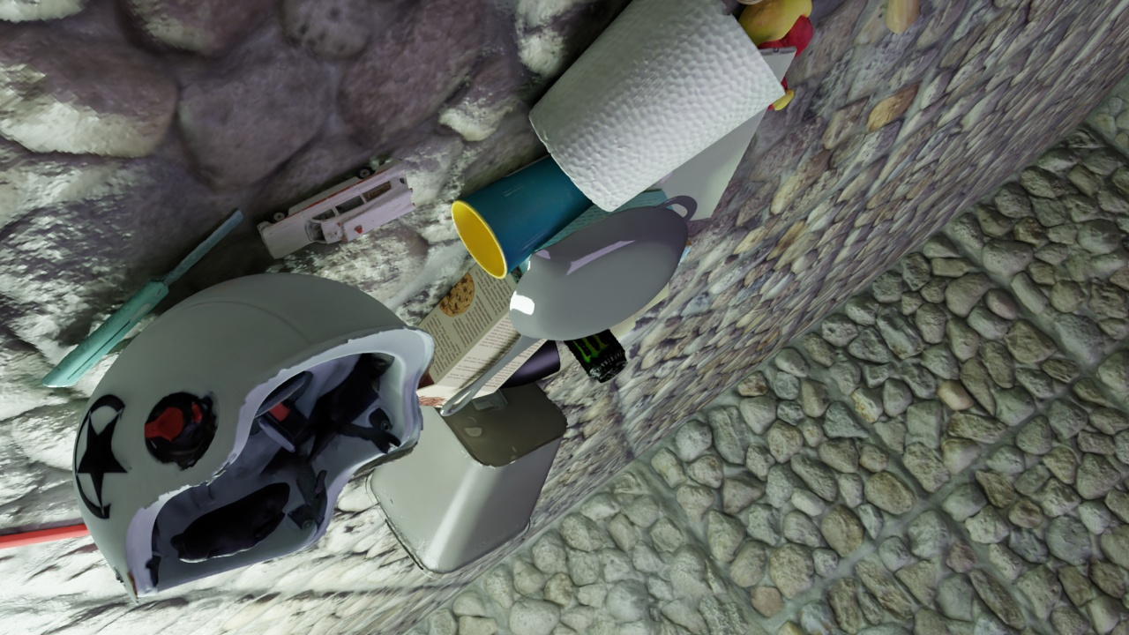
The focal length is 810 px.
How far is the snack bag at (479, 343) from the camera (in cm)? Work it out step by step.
Edges: (478, 267), (478, 396)
Physical span ≈ 13.9 cm
Apparent span = 396 − 267 = 129 px
Distance from the camera = focal length × physical span / apparent span = 810 × 13.9 / 129 = 87.3 cm
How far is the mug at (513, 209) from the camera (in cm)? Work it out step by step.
Edges: (467, 249), (563, 171)
Physical span ≈ 11.0 cm
Apparent span = √((563 − 467)² + (249 − 171)²) = 124 px
Distance from the camera = focal length × physical span / apparent span = 810 × 11.0 / 124 = 71.9 cm
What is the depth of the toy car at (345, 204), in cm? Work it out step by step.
Edges: (267, 250), (407, 179)
Physical span ≈ 11.3 cm
Apparent span = √((407 − 267)² + (250 − 179)²) = 157 px
Distance from the camera = focal length × physical span / apparent span = 810 × 11.3 / 157 = 58.3 cm
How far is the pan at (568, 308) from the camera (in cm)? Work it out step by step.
Edges: (441, 414), (695, 201)
Physical span ≈ 32.9 cm
Apparent span = √((695 − 441)² + (414 − 201)²) = 331 px
Distance from the camera = focal length × physical span / apparent span = 810 × 32.9 / 331 = 80.5 cm
